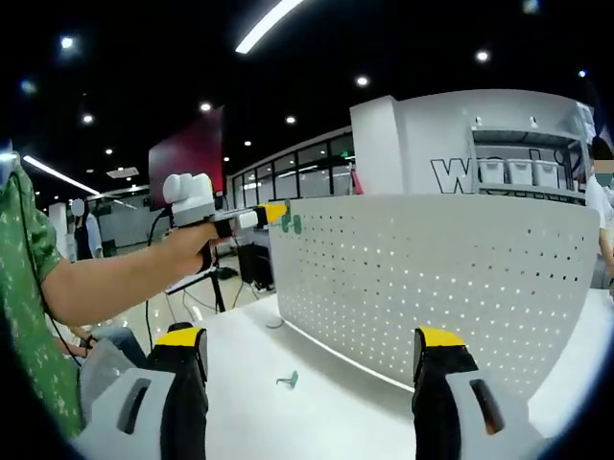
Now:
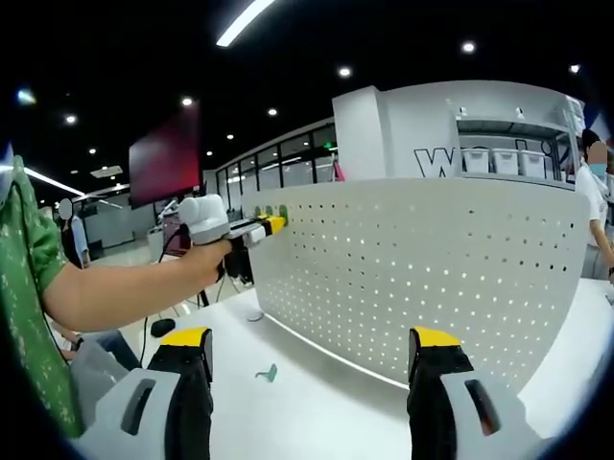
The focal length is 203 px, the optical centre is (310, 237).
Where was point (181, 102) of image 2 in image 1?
[200, 107]
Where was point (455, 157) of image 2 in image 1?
[470, 168]
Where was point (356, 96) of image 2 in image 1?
[373, 105]
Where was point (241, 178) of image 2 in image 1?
[257, 185]
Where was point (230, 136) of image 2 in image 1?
[248, 143]
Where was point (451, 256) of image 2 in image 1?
[461, 265]
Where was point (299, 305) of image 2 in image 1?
[316, 310]
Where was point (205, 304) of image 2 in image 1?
[222, 309]
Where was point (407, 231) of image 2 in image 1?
[421, 241]
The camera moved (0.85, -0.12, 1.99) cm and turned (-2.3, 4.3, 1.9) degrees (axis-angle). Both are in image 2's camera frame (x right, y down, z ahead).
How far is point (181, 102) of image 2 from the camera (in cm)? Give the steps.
Same point in image 1: (200, 107)
Lens distortion: too large to triangulate
Depth by eye ≈ 219.3 cm
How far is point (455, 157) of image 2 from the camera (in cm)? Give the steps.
Same point in image 1: (470, 168)
Lens distortion: too large to triangulate
Depth by eye ≈ 187.1 cm
